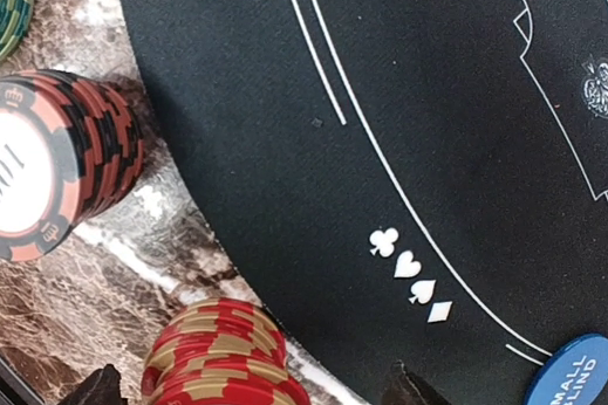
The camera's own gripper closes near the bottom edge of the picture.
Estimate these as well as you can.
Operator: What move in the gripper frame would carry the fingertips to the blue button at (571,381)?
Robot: Measured from the fingertips in the end effector's frame, the blue button at (571,381) lies 129 mm to the right, 33 mm down and 8 mm forward.
